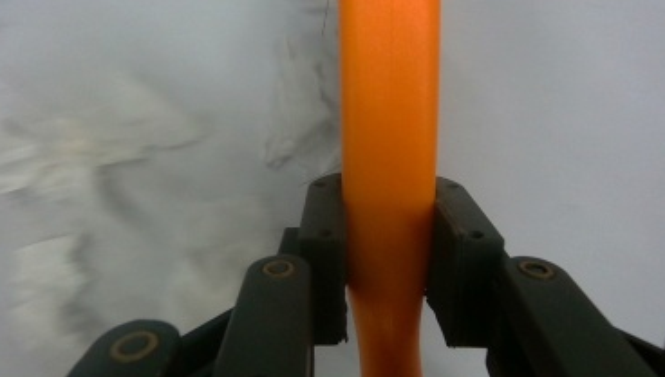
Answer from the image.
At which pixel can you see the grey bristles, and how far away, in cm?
I don't see any grey bristles in this image.
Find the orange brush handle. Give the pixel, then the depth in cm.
(387,132), 8.4 centimetres
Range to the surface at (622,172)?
15.0 centimetres
